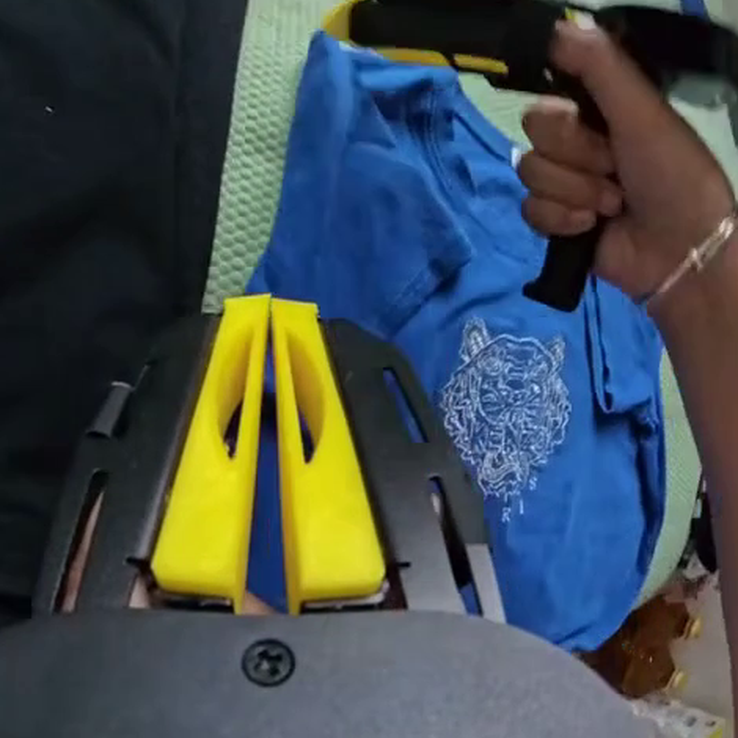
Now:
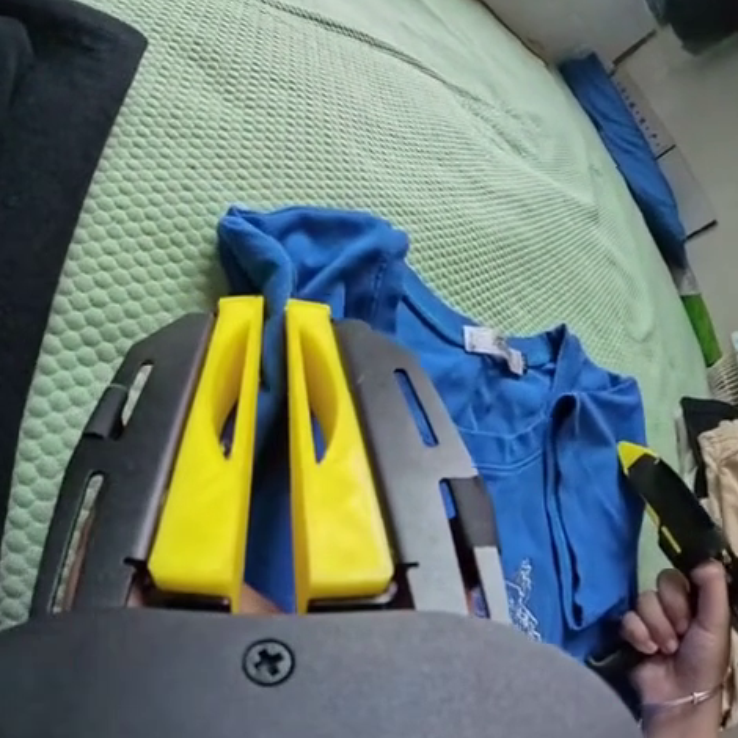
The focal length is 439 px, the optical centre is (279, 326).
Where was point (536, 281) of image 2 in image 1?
hidden
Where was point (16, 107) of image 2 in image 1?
[187, 0]
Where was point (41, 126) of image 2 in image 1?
[206, 11]
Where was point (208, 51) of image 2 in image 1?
out of view
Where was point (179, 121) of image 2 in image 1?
out of view
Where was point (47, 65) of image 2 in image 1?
out of view
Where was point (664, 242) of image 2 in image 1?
out of view
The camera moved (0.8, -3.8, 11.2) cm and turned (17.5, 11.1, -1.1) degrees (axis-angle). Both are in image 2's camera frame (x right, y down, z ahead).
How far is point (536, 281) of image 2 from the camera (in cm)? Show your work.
Same point in image 1: hidden, so can't triangulate
Depth by eye: about 40.1 cm
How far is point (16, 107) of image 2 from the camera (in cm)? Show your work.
Same point in image 1: (187, 0)
Lens distortion: too large to triangulate
Depth by eye: about 15.2 cm
